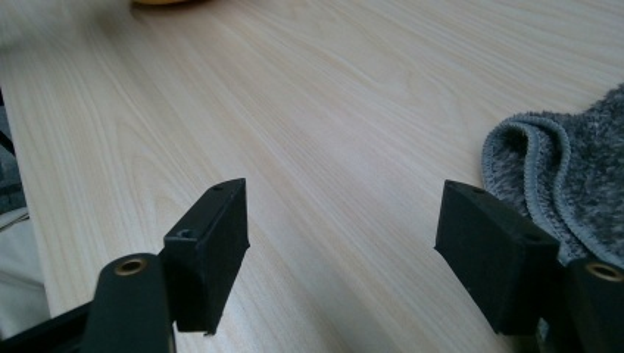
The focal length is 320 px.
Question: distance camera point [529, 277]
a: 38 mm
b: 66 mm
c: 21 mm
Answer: b: 66 mm

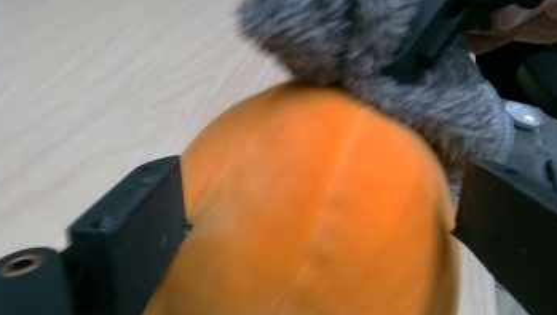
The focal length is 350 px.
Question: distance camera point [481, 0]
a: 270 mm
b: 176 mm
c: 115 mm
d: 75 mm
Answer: c: 115 mm

